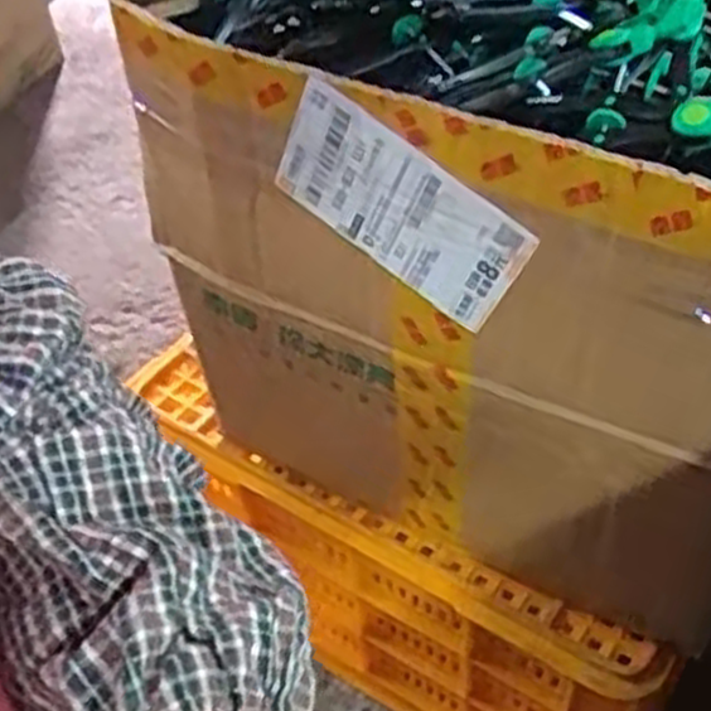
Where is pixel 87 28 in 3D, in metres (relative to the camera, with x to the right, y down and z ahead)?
(-0.522, -0.640, 2.027)

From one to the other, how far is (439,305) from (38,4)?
151.4cm

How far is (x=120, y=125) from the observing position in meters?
1.689

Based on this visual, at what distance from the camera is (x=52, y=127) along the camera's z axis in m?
1.701

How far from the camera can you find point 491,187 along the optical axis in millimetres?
442

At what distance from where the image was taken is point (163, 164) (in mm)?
578

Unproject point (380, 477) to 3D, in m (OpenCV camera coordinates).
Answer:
(0.018, 0.085, 0.663)

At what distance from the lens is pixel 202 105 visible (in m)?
0.517

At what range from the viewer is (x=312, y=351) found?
1.955 feet

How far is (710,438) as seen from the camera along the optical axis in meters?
0.458

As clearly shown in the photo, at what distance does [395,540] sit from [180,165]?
30.4 cm

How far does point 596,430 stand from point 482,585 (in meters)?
0.216

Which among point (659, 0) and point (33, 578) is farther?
point (659, 0)

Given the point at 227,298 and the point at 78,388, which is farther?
the point at 227,298

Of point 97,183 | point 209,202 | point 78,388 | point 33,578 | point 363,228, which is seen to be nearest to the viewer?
point 33,578

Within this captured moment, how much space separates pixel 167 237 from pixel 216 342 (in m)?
0.082

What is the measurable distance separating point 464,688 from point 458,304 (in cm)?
40.1

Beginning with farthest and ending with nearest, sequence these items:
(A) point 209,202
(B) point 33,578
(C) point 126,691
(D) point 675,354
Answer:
(A) point 209,202 > (D) point 675,354 > (B) point 33,578 > (C) point 126,691

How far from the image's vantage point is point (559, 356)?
48.2cm

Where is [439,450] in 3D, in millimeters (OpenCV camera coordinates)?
(53, 60, 594)

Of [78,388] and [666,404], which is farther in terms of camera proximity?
[666,404]

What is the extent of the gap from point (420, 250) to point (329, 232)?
5.6 centimetres

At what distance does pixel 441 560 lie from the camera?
0.690 meters
